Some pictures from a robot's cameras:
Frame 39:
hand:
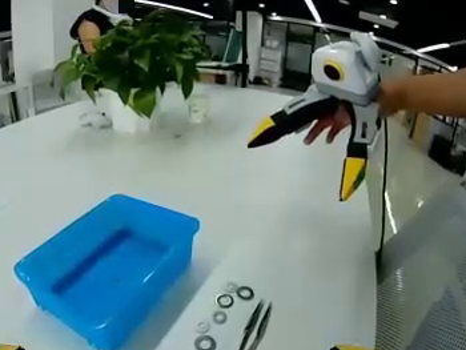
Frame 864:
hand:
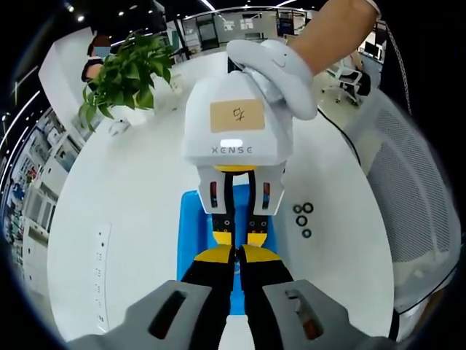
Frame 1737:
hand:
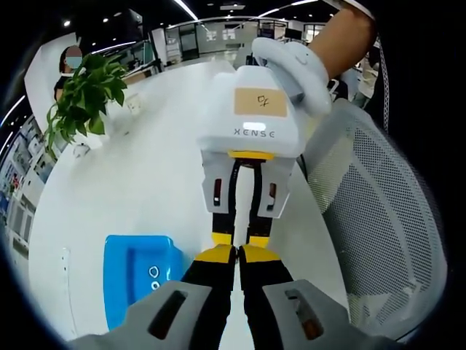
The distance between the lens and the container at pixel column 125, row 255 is 17.9 cm.
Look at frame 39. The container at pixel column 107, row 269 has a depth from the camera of 27.3 cm.
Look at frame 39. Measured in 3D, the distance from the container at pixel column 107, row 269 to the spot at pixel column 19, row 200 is 25.6 cm.
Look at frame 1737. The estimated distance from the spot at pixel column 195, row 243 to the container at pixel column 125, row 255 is 13.1 cm.
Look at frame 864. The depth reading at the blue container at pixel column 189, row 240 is 19.4 cm.
